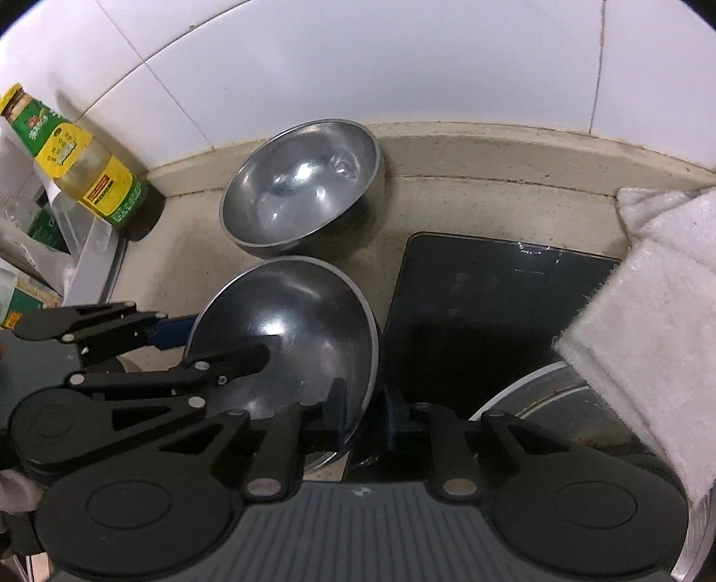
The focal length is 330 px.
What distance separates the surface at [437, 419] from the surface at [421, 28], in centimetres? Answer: 19.7 cm.
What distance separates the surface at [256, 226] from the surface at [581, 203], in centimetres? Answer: 22.9 cm.
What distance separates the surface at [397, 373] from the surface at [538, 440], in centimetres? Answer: 11.4 cm.
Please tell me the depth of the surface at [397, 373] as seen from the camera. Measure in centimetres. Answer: 18.3 cm.
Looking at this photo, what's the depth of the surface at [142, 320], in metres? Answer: 0.158 m.
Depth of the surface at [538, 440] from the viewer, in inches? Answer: 2.9 in.
